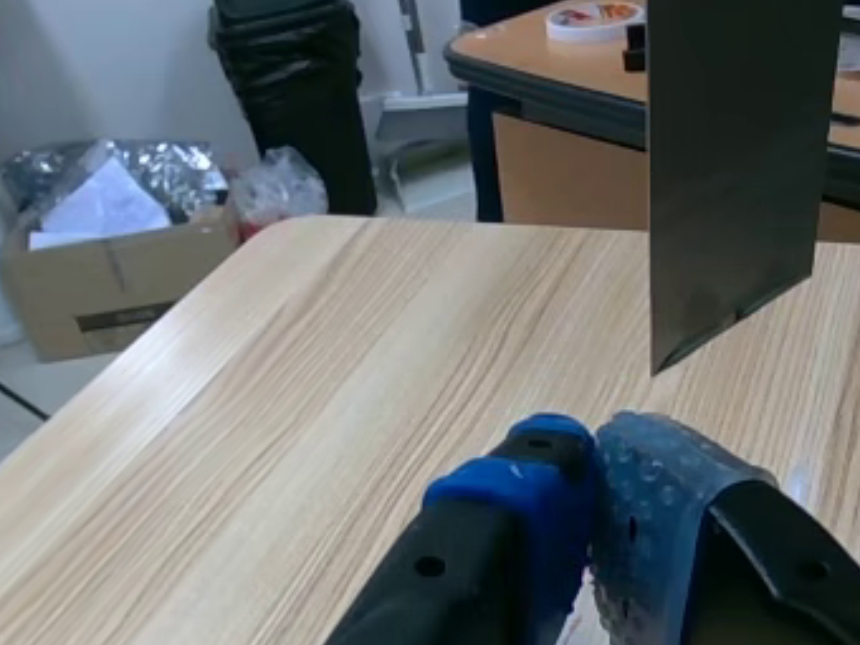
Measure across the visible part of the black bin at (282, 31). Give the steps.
Real size ≈ 28.1 cm
Opposite edges: (230, 85), (358, 72)
Size in the image = √((358 - 230)² + (85 - 72)²) = 129 px
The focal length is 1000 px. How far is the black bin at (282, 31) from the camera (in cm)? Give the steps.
Depth = focal length · real size / size in the image = 1000 · 28.1 / 129 = 217.8 cm
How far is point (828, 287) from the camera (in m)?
0.53
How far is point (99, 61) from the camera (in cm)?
222.7
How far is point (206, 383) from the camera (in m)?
0.54
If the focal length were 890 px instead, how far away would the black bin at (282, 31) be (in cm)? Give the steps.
Depth = focal length · real size / size in the image = 890 · 28.1 / 129 = 193.9 cm
